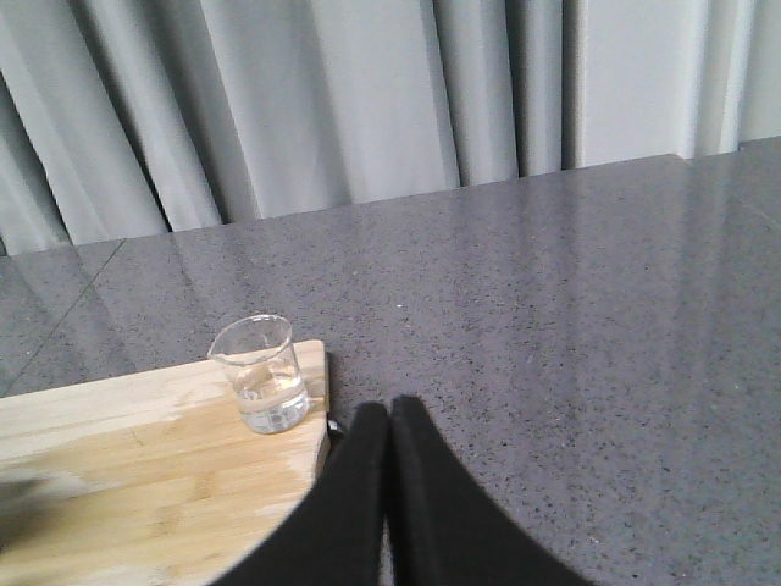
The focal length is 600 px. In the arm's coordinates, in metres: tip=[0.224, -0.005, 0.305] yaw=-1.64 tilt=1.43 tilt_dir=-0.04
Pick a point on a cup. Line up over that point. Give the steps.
Cup: at (253, 350)
Where the gripper would land: below the image
Gap right in the image ≈ -0.111 m
Gap up in the image ≈ 0.220 m
Image right, in the arm's axes = (cos(yaw), sin(yaw)) = (cos(-1.64), sin(-1.64)) = (-0.069, -0.998)
Image up, in the arm's axes = (-sin(yaw), cos(yaw)) = (0.998, -0.069)
Move = gap right * image right + gap up * image up = -0.111 * (-0.069, -0.998) + 0.220 * (0.998, -0.069) = (0.227, 0.096) m
Target = tip + move = (0.224, -0.005) + (0.227, 0.096) = (0.451, 0.091) m
Distance to move = sqrt(0.227^2 + 0.096^2) = 0.246 m
Lined up before the move (within 0.02 m)? 0.246 >= 0.02, so no
